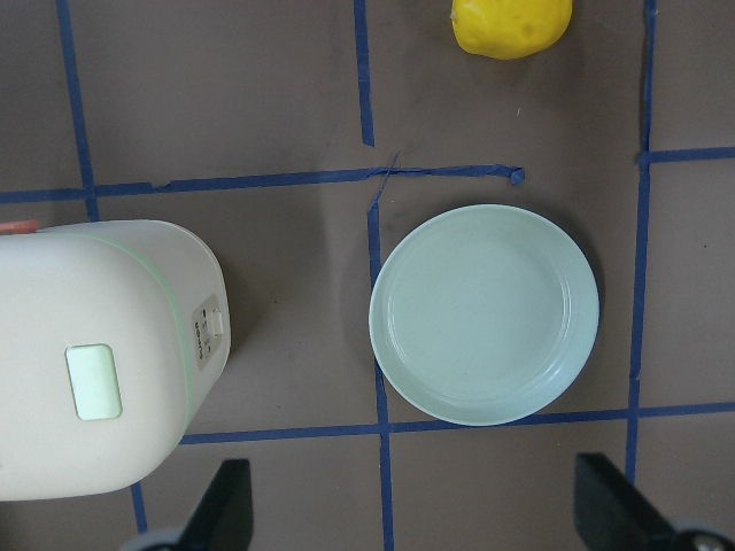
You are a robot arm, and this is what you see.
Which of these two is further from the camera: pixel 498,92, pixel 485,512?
Pixel 485,512
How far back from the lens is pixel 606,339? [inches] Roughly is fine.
~19 inches
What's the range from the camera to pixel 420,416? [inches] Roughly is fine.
~20 inches
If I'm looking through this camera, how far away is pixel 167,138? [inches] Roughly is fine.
~18 inches
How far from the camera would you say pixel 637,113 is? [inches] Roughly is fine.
~18 inches
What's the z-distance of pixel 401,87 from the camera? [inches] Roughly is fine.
~18 inches
